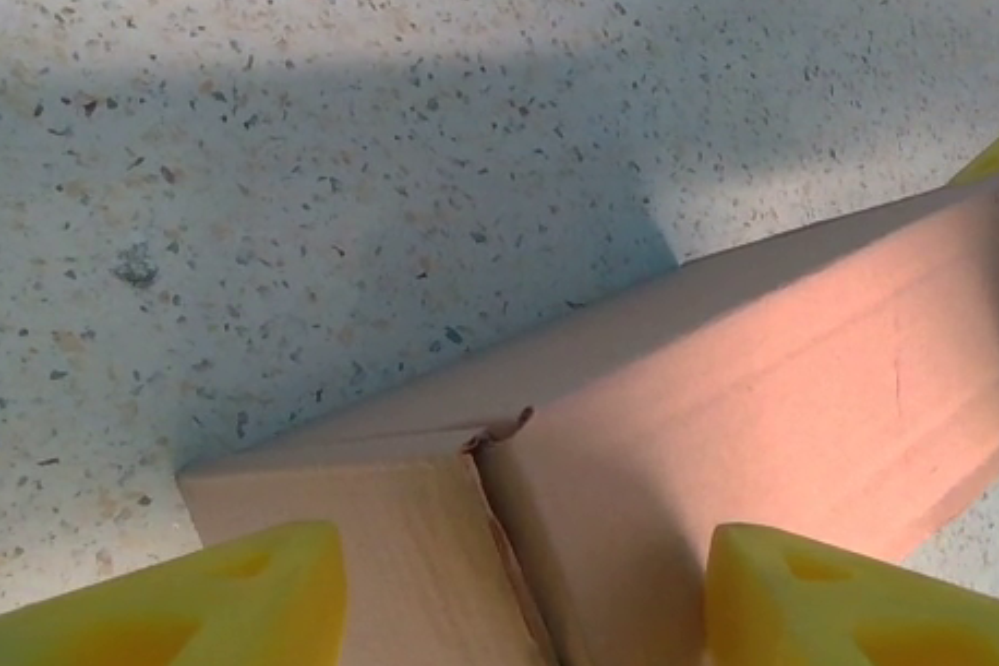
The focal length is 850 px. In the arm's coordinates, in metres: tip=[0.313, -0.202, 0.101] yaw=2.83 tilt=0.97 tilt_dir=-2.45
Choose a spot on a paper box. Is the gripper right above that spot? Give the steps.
Paper box: at (797, 365)
Spot straight below the gripper: (524, 566)
Gap right in the image ≈ 0.036 m
Gap up in the image ≈ 0.024 m
Image right, in the arm's axes = (cos(yaw), sin(yaw)) = (cos(2.83), sin(2.83)) = (-0.952, 0.307)
Image up, in the arm's axes = (-sin(yaw), cos(yaw)) = (-0.307, -0.952)
Move = gap right × image right + gap up × image up = 0.036 × (-0.952, 0.307) + 0.024 × (-0.307, -0.952) = (-0.042, -0.012) m
Target = tip + move = (0.313, -0.202) + (-0.042, -0.012) = (0.271, -0.214) m
Distance to move = √((-0.042)² + (-0.012)²) = 0.044 m
Lined up (within 0.02 m)? 0.044 ≥ 0.02, so no
